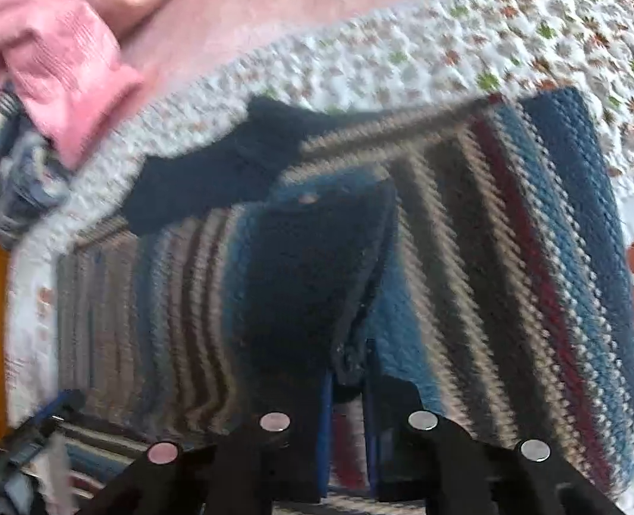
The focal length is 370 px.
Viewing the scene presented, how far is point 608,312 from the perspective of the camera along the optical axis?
0.104 m

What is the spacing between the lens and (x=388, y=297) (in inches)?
6.33

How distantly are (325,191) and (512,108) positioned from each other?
4.15 inches

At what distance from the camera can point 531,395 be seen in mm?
115

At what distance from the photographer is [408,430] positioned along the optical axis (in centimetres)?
7.6

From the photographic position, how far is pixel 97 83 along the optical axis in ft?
1.136

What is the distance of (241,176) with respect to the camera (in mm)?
229

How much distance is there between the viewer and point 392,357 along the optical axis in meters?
0.153

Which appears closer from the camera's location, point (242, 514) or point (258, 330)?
point (242, 514)

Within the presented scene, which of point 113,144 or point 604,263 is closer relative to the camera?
point 604,263

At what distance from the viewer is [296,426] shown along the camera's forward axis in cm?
8.0

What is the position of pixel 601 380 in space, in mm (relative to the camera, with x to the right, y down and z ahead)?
(103, 46, 98)

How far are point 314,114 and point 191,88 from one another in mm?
177

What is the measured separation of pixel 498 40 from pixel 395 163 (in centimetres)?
11.2

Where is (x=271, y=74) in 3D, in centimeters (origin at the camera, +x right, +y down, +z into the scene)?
(-3.8, -14.3, 25.8)

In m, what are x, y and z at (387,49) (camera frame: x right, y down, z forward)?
(0.045, -0.140, 0.213)

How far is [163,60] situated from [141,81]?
0.039 meters

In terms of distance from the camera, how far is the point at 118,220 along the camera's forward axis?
0.303m

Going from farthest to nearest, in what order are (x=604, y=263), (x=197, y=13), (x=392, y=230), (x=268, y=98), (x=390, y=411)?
(x=197, y=13)
(x=268, y=98)
(x=392, y=230)
(x=604, y=263)
(x=390, y=411)

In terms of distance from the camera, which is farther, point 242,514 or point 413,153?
point 413,153

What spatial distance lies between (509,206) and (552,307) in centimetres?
4.5

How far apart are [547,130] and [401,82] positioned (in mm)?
103

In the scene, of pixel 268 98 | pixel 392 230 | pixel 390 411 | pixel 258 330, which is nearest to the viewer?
pixel 390 411
